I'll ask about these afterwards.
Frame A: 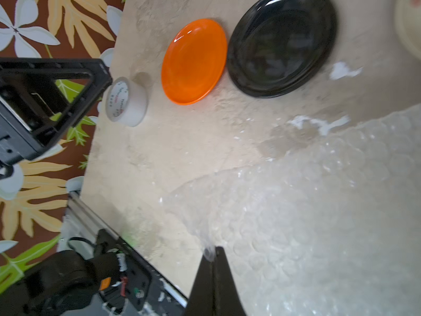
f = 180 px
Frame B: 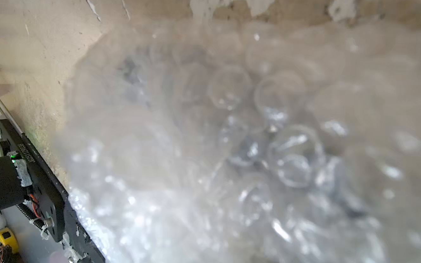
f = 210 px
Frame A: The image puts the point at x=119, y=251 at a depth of three hundred ninety-five millimetres.
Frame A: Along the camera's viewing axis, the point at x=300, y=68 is two hundred thirty-seven millimetres out.
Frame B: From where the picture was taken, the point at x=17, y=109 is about three hundred twelve millimetres away.
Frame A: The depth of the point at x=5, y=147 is one hundred thirty-eight millimetres.
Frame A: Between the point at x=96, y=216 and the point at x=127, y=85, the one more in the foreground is the point at x=127, y=85.
